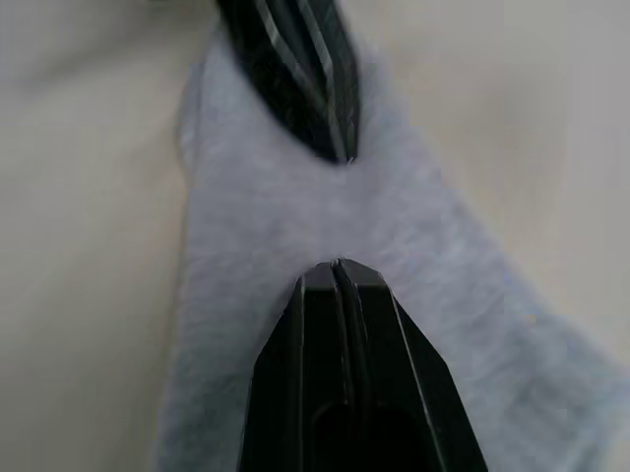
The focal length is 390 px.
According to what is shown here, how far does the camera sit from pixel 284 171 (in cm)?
10.8

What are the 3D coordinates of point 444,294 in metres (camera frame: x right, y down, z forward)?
(0.033, 0.015, 0.099)

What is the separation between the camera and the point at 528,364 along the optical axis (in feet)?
0.294

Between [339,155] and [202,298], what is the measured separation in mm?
54

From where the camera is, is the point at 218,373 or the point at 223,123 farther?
the point at 223,123

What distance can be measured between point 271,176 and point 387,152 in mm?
36

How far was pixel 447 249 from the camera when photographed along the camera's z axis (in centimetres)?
10.4

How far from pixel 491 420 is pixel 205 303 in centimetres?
6.9

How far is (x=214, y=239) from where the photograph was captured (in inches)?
3.60

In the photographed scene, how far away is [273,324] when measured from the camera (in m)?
0.084

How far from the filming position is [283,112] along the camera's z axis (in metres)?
0.114

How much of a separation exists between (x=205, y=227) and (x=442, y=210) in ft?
0.211

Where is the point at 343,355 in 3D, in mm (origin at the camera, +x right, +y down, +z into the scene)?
(5, 20, 63)

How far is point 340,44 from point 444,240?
0.066m

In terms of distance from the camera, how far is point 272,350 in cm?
6.6

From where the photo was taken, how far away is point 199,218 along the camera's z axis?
92 mm

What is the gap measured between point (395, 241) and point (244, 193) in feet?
0.137

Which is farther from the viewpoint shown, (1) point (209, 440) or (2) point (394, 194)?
(2) point (394, 194)

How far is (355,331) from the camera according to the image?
0.066 meters

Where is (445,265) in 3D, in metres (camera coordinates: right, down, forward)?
(0.034, 0.008, 0.102)

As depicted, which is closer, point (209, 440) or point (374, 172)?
point (209, 440)
